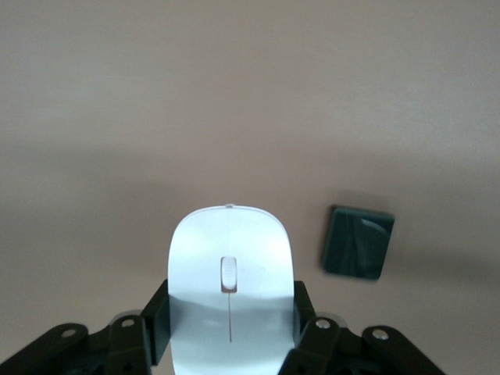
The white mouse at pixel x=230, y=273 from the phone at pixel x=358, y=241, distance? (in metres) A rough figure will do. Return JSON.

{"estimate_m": 0.25}

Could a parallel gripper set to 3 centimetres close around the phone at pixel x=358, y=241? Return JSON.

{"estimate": false}

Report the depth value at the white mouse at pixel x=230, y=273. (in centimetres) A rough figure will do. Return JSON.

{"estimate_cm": 14}

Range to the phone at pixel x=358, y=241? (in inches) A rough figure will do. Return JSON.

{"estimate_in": 14}

